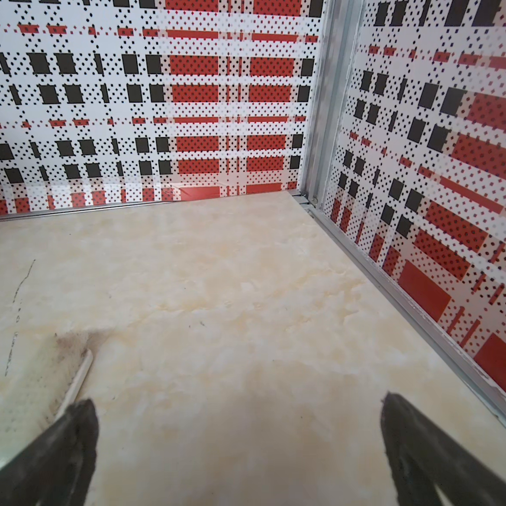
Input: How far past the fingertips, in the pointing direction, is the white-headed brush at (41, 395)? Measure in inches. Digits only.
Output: 3.3
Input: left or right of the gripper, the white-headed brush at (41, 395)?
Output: left
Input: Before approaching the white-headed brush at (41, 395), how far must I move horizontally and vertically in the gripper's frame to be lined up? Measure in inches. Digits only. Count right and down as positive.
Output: (-5.7, 3.7)
